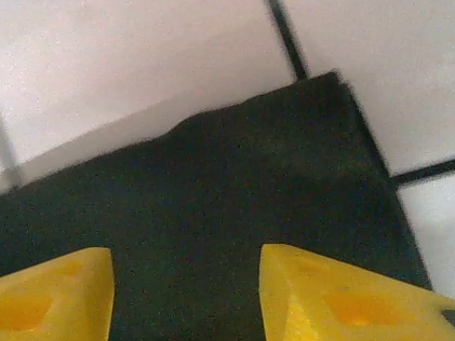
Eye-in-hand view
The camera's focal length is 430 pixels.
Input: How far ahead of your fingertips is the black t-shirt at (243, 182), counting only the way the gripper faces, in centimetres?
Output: 3.3 cm
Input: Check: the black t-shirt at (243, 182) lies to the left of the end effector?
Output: no
